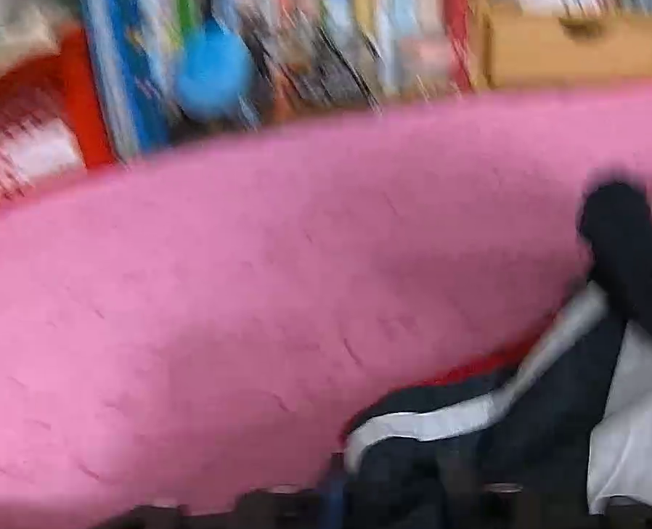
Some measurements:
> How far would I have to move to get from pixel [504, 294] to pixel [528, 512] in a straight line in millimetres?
180 millimetres
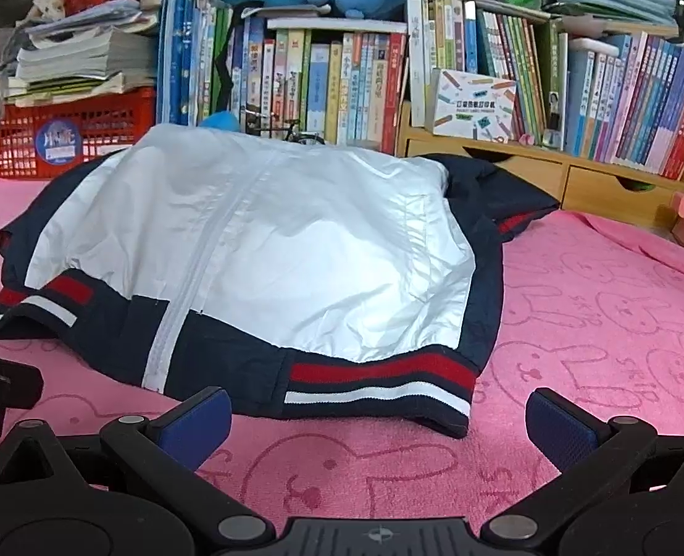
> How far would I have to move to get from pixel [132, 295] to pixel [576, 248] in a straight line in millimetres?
472 millimetres
